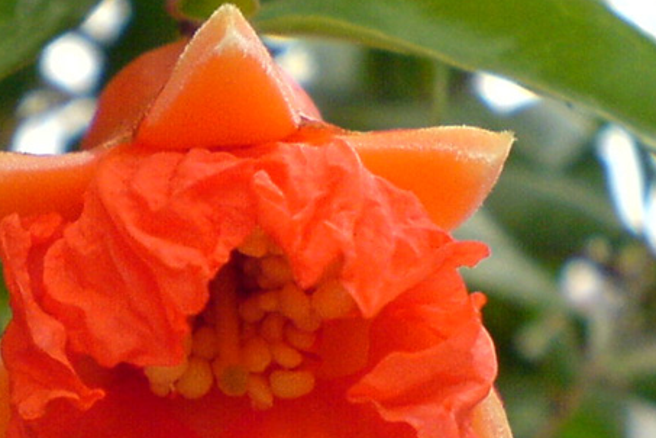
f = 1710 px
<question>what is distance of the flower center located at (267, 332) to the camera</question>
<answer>roughly 5.4 inches</answer>
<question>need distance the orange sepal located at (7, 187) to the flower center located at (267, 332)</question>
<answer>roughly 1.0 inches</answer>
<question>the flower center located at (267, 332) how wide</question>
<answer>roughly 0.7 inches</answer>
